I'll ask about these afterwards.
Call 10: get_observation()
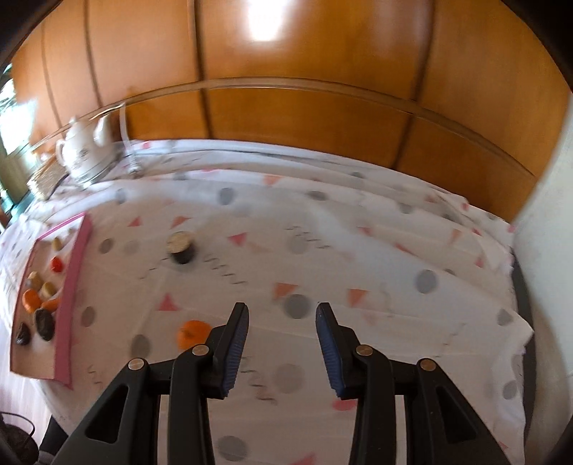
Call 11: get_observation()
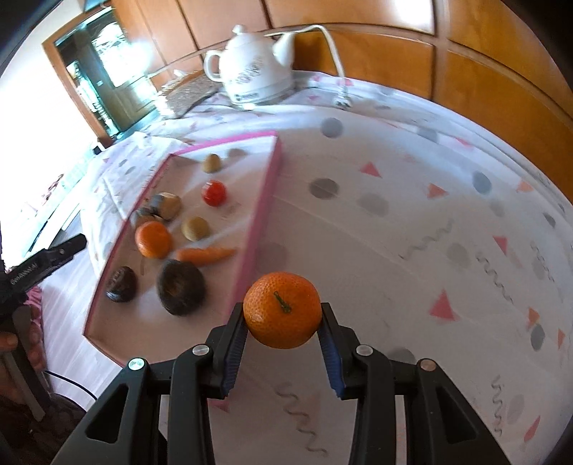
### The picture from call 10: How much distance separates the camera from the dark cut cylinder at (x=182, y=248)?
0.251 metres

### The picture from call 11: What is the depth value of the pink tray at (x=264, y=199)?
0.211 metres

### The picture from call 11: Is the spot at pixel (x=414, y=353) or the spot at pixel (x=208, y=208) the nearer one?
the spot at pixel (x=414, y=353)

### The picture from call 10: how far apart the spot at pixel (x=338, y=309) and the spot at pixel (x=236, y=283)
0.122 metres

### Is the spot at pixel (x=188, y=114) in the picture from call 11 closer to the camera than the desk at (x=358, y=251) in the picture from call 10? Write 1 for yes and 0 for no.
0

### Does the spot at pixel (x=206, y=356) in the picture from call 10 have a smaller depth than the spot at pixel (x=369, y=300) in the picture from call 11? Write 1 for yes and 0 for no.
1

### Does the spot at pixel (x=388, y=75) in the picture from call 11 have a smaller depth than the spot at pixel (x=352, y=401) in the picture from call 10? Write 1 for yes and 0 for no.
0

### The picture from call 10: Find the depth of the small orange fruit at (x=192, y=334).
0.183 metres

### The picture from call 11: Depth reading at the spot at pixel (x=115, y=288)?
0.190 metres

